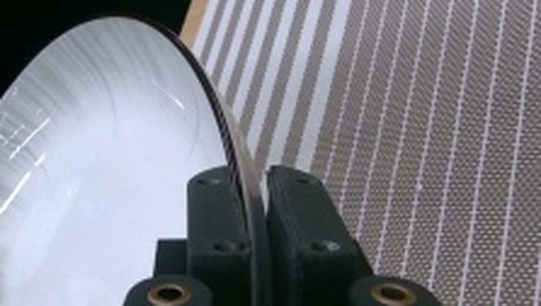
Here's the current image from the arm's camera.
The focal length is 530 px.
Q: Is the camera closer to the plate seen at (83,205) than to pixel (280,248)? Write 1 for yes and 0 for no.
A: 0
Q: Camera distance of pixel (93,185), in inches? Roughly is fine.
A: 7 in
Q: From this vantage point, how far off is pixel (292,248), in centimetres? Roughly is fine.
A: 8 cm
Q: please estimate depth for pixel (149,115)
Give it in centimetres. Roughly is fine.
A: 17 cm
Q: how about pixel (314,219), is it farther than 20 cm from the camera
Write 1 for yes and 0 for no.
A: 0
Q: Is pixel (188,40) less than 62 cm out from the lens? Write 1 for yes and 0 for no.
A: 1
